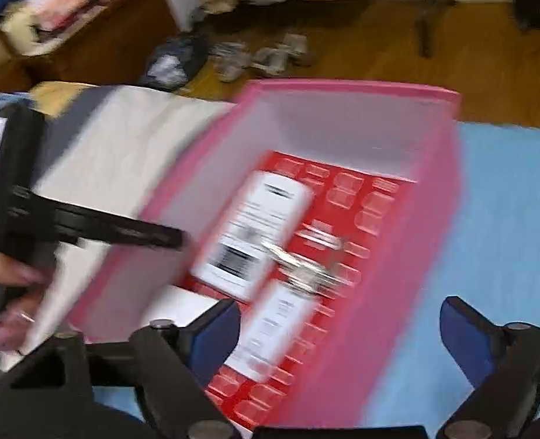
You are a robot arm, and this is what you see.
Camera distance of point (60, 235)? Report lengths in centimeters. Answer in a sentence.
The distance between the lens and point (60, 235) is 25.7 centimeters.
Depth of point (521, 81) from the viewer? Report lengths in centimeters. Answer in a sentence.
The z-distance from the camera to point (521, 81) is 105.0 centimeters.
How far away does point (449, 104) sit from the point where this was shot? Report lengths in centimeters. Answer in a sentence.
Point (449, 104) appears at a camera distance of 29.3 centimeters.
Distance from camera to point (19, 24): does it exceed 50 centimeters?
Yes.
